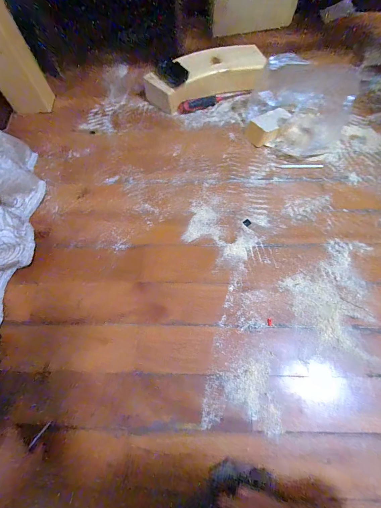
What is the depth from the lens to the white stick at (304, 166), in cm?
65.3
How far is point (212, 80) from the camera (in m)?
0.683
